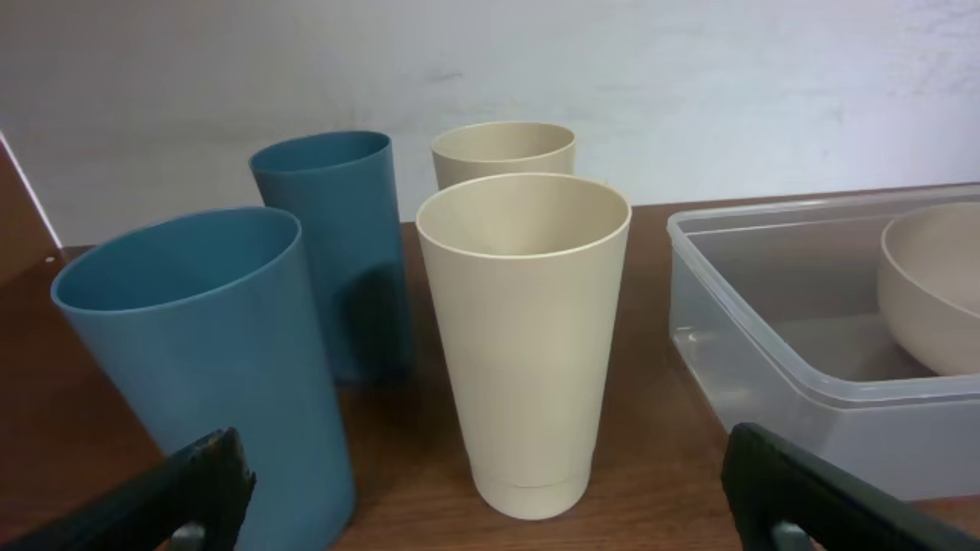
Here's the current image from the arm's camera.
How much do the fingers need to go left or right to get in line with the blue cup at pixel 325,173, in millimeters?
The sideways correction needed to align the end effector with the blue cup at pixel 325,173 is 94 mm to the left.
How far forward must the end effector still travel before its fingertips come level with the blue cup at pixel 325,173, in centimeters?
Looking down the gripper's axis, the fingertips are behind the blue cup at pixel 325,173 by 20.8 cm.
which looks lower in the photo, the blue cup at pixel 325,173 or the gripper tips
In the photo, the gripper tips appear lower than the blue cup at pixel 325,173.
